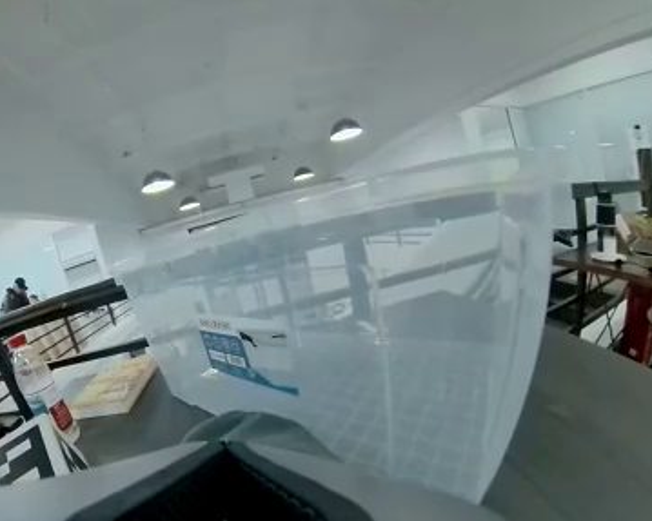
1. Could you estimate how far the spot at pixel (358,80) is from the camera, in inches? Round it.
190 inches
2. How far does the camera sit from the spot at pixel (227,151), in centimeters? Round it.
576 centimeters
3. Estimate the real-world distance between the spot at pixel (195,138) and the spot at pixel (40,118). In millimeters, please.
2780 millimeters
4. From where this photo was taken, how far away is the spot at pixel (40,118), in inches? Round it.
88 inches
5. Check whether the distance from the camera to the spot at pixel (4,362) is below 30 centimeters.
no
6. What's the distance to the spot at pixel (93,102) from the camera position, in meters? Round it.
2.64 meters
